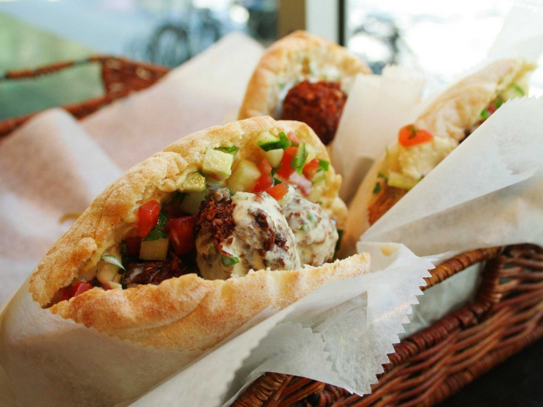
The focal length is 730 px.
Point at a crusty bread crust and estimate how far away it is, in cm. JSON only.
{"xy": [189, 293], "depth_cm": 28.2}
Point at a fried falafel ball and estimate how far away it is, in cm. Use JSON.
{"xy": [244, 236], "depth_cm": 30.4}
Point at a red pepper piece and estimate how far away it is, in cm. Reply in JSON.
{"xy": [183, 234], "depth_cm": 31.8}
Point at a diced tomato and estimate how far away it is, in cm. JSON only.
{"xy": [147, 217], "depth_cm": 30.8}
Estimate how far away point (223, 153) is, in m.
0.320
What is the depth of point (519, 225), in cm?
36.8
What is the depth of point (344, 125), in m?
0.457
